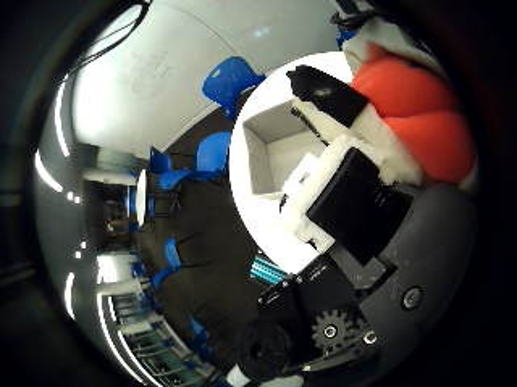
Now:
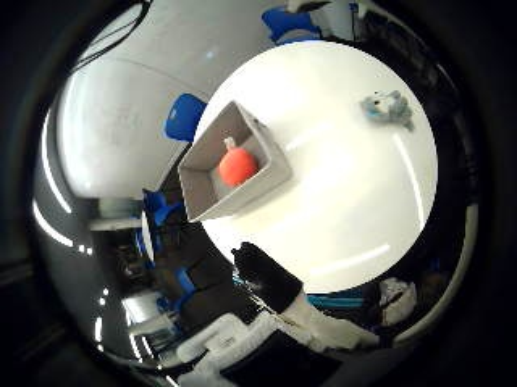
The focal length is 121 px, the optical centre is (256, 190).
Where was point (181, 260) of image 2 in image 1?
[169, 230]
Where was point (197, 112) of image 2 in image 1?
[245, 78]
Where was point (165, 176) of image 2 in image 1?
[177, 138]
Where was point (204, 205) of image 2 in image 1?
[264, 179]
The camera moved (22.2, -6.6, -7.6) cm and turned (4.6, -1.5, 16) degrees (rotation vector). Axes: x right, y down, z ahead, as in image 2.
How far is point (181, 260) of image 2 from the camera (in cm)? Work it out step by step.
In image 1: (169, 230)
Lens distortion: too large to triangulate
Depth ≈ 243.4 cm
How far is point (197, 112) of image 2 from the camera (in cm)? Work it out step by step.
In image 1: (245, 78)
Lens distortion: too large to triangulate
Depth ≈ 84.8 cm
